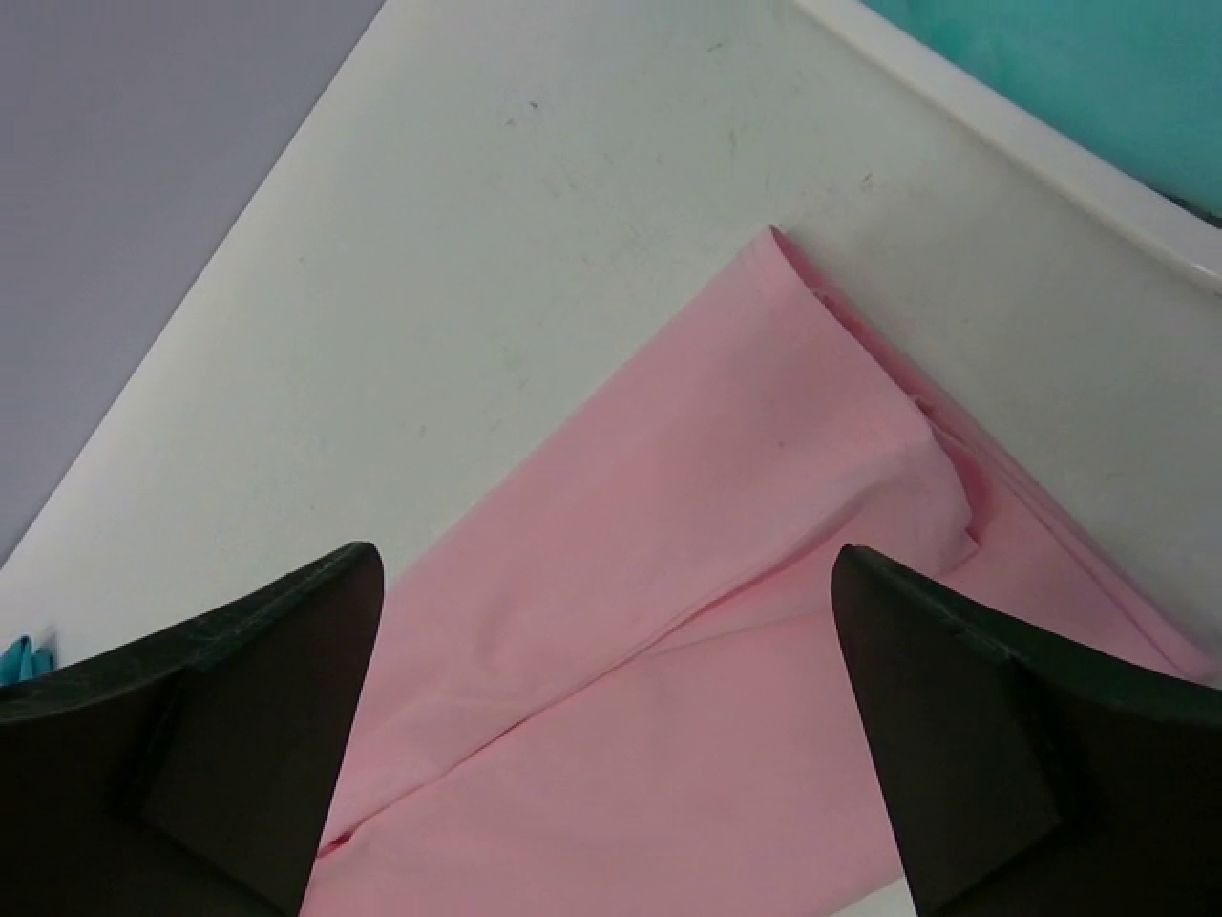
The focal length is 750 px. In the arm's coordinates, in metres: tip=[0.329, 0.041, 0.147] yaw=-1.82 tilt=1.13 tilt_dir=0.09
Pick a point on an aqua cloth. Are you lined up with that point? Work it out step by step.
Aqua cloth: pixel (1121, 75)
Going straight down, the gripper lands at: (837, 561)
Error right in the image ≈ 0.096 m
Error up in the image ≈ 0.122 m
Image right, in the arm's axes = (cos(yaw), sin(yaw)) = (cos(-1.82), sin(-1.82)) = (-0.247, -0.969)
Image up, in the arm's axes = (-sin(yaw), cos(yaw)) = (0.969, -0.247)
Move = error right · image right + error up · image up = 0.096 · (-0.247, -0.969) + 0.122 · (0.969, -0.247) = (0.095, -0.123) m
Goal = tip + move = (0.329, 0.041) + (0.095, -0.123) = (0.424, -0.082) m
Length of the move = √(0.095² + (-0.123)²) = 0.155 m
Lined up (within 0.02 m)? 0.155 ≥ 0.02, so no
